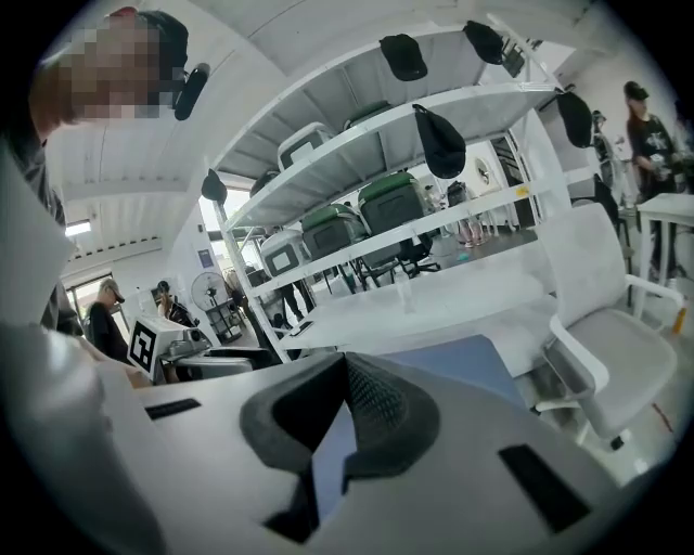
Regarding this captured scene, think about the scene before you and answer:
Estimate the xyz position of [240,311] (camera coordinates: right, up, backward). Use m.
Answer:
(-2.628, -0.917, -3.530)

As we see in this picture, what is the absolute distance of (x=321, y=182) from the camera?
2.899 feet

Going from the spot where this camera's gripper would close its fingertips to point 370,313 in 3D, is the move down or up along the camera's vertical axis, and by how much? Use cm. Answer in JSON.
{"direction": "down", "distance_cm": 16.8}

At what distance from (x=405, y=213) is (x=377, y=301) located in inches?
22.28

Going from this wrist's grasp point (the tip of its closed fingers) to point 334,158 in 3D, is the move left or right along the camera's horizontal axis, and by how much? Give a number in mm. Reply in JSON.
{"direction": "left", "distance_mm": 56}

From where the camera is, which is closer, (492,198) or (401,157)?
(492,198)

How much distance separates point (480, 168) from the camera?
2.33 metres

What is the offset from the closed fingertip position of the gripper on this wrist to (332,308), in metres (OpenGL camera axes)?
(-0.110, -0.203, -1.095)

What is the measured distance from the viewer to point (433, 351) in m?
0.44

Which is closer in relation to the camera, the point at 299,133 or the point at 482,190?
the point at 299,133

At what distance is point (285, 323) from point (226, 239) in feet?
2.96

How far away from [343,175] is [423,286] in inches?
32.99

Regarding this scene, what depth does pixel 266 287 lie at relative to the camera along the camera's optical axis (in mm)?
820

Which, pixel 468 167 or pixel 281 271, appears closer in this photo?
pixel 281 271

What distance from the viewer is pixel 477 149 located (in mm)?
2188

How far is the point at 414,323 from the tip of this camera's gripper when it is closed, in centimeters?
63.4

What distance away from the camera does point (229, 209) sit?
423.0 cm

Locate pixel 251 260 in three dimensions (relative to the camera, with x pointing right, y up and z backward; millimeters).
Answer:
(-2984, 413, -4611)

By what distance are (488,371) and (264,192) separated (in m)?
1.03

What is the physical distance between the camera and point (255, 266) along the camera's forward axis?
4636 mm

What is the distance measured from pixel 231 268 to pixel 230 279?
0.56m

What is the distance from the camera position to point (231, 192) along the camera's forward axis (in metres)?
4.35

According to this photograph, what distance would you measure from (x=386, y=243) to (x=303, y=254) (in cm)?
53.8

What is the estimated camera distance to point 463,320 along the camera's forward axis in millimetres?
570

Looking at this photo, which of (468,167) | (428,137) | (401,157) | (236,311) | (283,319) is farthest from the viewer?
(236,311)

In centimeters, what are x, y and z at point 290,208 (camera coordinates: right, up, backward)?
(-40.2, 45.5, -105.9)

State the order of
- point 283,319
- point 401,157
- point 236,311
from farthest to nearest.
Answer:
point 236,311
point 283,319
point 401,157
